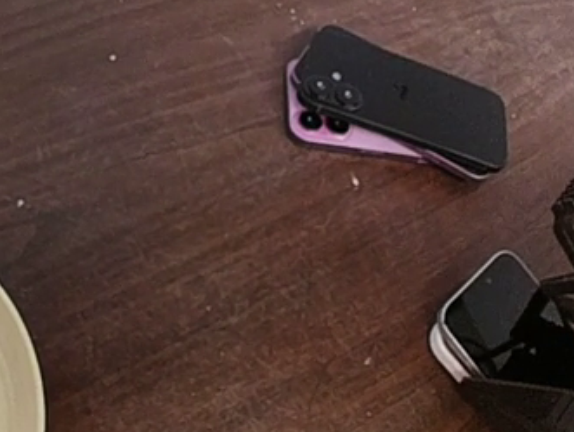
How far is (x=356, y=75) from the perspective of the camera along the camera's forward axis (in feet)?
1.23

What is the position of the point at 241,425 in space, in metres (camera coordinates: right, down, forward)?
(-0.021, 0.103, 0.274)

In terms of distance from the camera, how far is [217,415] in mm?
274

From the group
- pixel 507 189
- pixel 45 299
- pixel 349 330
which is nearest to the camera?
pixel 45 299

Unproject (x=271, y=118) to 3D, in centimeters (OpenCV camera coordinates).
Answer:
(-1.0, -6.2, 37.1)

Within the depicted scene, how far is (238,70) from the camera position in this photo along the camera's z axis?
386mm

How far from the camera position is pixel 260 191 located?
34.3cm

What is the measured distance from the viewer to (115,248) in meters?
0.30

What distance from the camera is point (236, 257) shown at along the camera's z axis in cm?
31.8

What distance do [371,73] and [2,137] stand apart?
0.787 feet

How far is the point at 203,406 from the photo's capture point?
0.28 meters

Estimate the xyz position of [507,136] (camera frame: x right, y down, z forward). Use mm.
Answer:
(165, -59, 415)

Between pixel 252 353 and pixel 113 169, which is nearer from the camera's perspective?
pixel 252 353

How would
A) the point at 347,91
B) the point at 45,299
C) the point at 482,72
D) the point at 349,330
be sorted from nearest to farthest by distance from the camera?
the point at 45,299 < the point at 349,330 < the point at 347,91 < the point at 482,72

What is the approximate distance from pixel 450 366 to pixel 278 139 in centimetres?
17.1

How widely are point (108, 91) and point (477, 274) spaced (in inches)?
10.05

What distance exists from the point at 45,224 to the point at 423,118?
242 millimetres

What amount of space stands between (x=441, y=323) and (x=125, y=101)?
0.758 feet

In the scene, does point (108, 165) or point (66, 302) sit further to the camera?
point (108, 165)

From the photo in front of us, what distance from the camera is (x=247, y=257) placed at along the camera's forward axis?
0.32 metres

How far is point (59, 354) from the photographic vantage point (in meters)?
0.27

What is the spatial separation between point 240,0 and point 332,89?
0.12 meters
